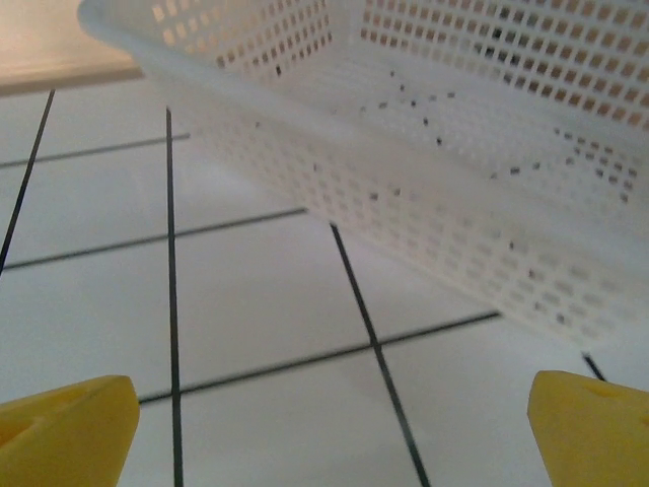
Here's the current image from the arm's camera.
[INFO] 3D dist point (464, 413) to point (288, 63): 317 mm
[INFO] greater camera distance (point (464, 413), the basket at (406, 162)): point (464, 413)
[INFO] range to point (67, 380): 193 mm
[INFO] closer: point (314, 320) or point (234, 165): point (314, 320)
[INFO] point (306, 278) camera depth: 228 mm
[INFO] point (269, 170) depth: 236 mm
